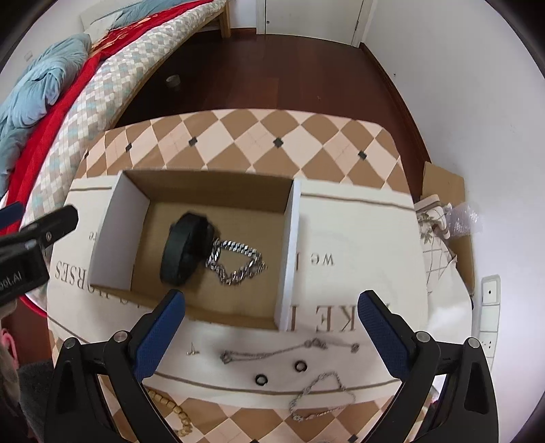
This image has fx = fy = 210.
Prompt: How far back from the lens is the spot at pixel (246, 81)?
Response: 96.1 cm

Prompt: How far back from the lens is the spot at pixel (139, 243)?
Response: 21.5 cm

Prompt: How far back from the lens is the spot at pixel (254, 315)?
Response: 20.0 cm

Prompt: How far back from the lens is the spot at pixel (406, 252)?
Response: 22.5 cm

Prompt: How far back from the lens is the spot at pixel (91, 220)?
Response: 22.5 cm

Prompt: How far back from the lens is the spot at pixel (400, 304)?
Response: 20.5 cm

